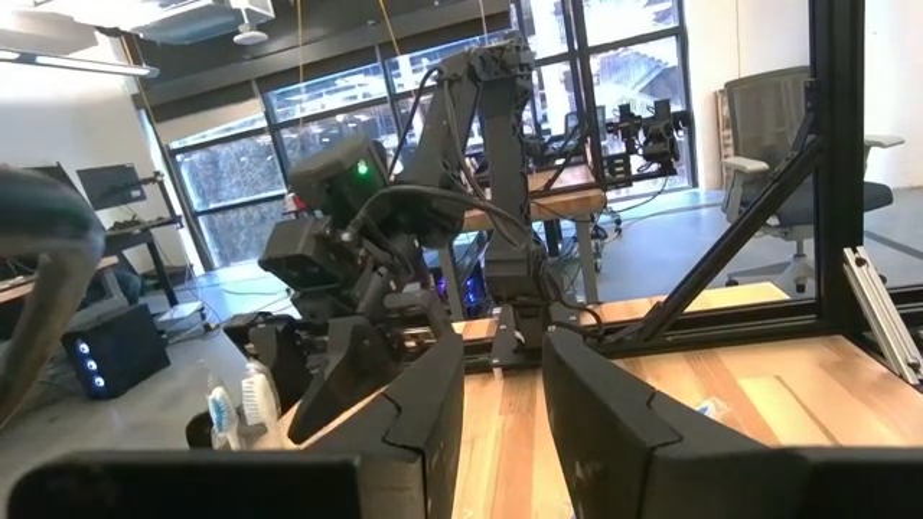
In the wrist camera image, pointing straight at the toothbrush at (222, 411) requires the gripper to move down.
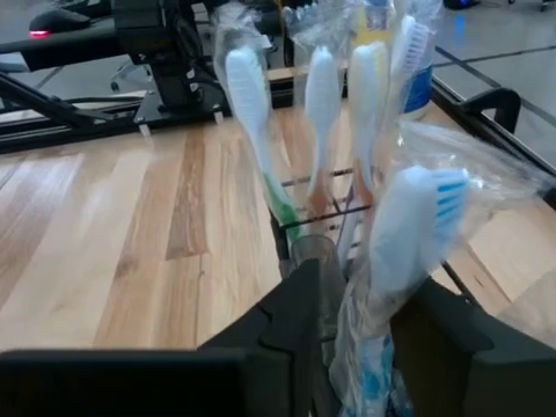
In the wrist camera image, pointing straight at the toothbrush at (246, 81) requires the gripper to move up.
